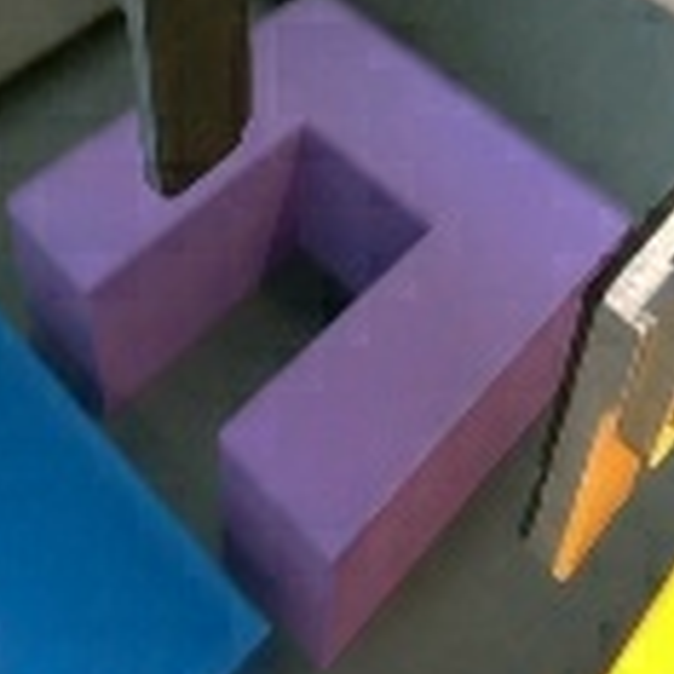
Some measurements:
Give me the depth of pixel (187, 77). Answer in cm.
16.4 centimetres
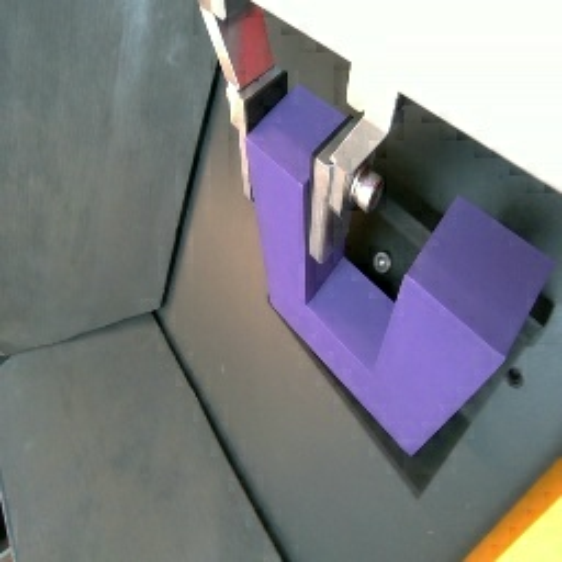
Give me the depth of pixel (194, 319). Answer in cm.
35.1 centimetres
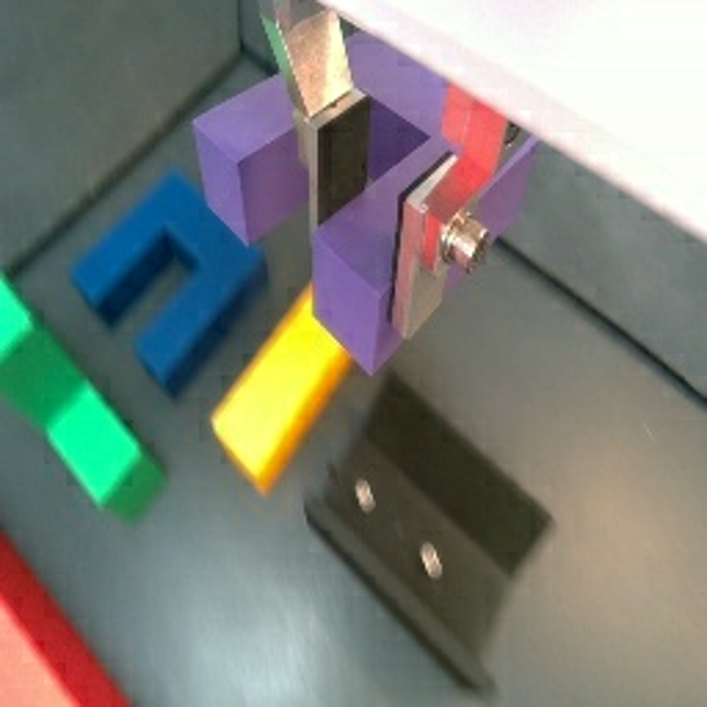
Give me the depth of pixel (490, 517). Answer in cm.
26.7 centimetres
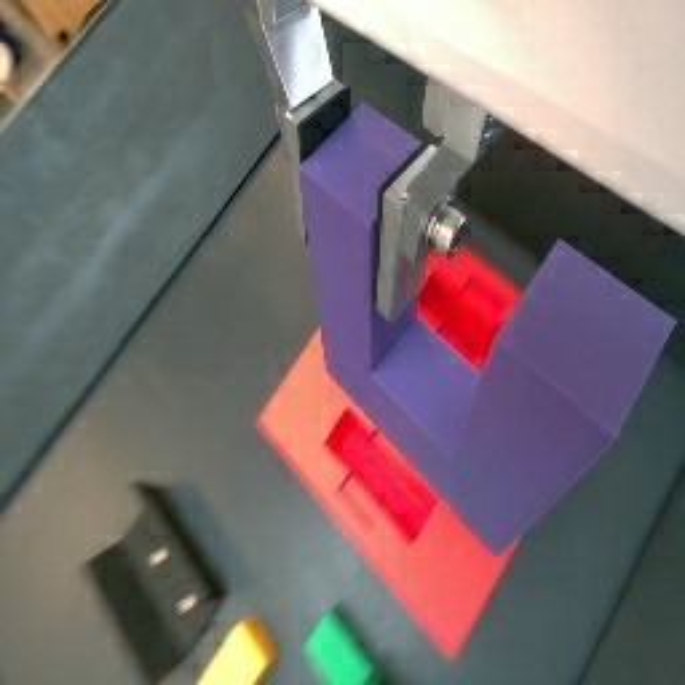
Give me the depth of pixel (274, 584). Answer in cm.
41.7 centimetres
